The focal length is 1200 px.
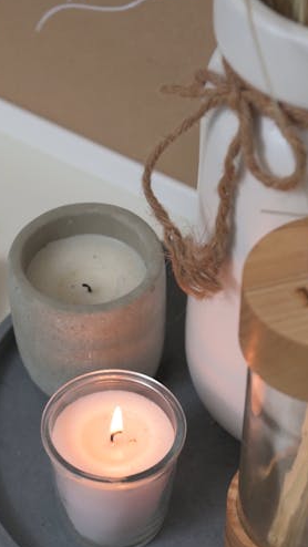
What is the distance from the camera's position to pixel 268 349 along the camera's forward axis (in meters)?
0.51

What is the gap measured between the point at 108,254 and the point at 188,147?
6.7 inches

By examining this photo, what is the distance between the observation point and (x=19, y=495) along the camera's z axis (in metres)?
0.68

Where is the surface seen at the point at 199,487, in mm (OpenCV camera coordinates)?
(26, 122, 686)

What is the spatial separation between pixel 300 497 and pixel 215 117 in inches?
7.5

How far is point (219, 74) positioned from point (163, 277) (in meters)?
0.14

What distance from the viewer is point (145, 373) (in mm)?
712

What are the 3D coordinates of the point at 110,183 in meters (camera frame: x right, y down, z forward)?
(-0.03, -0.07, 0.90)

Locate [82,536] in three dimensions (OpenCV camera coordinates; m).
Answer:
(-0.04, 0.14, 0.65)

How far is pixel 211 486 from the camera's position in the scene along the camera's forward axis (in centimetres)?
69

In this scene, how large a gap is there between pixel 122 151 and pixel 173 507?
0.32m

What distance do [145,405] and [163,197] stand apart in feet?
0.83

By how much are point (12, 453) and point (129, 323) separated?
110 millimetres

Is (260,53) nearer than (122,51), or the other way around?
(260,53)

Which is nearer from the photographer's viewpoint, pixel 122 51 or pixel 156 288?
pixel 156 288

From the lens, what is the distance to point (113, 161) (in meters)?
0.90

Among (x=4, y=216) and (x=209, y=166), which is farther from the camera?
(x=4, y=216)

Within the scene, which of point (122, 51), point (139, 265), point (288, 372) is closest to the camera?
point (288, 372)

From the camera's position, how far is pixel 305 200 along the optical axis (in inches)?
21.9

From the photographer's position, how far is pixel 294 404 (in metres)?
0.56

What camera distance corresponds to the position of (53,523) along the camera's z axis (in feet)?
2.18

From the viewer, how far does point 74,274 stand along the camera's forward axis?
27.6 inches

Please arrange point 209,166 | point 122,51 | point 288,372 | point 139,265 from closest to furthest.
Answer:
point 288,372
point 209,166
point 139,265
point 122,51
